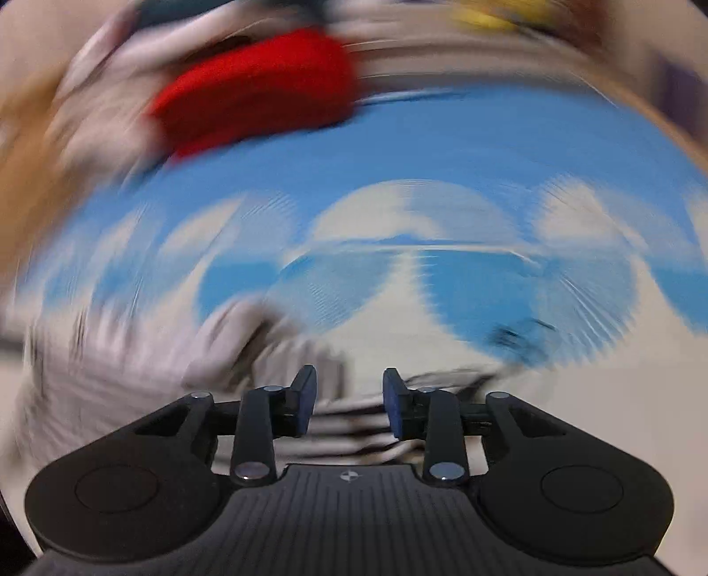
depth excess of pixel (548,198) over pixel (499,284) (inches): 3.0
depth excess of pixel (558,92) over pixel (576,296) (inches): 17.8
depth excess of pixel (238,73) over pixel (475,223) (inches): 8.6
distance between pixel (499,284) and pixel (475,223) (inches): 4.1
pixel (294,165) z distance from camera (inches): 23.7
